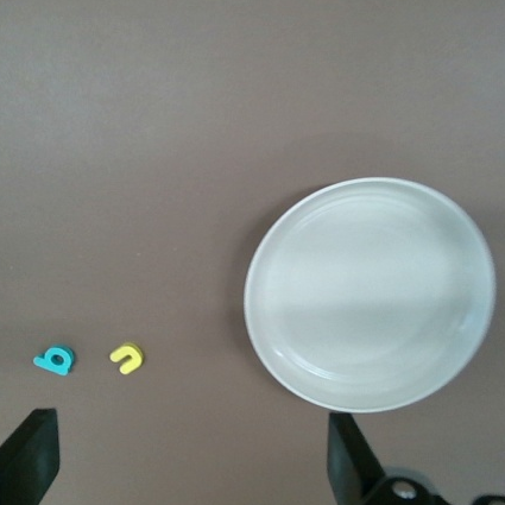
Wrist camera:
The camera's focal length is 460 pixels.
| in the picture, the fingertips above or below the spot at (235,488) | Above. |
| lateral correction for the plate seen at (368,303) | 13.3 cm right. |
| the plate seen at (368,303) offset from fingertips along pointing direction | 22.7 cm. |
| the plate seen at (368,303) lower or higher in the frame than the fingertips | Higher. |
